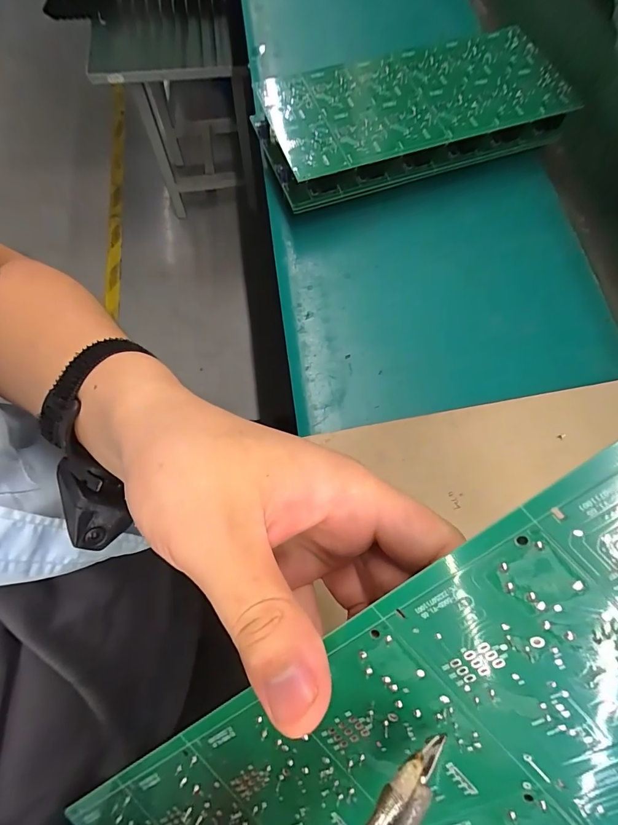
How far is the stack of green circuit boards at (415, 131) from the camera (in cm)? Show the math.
Endpoints: (264, 153), (557, 71)
Physical span: about 30.7 cm
Apparent span = sqrt((557 - 264)^2 + (153 - 71)^2) = 304 px
Focal length: about 380 px
Distance from the camera = focal length * physical span / apparent span = 380 * 30.7 / 304 = 38.4 cm
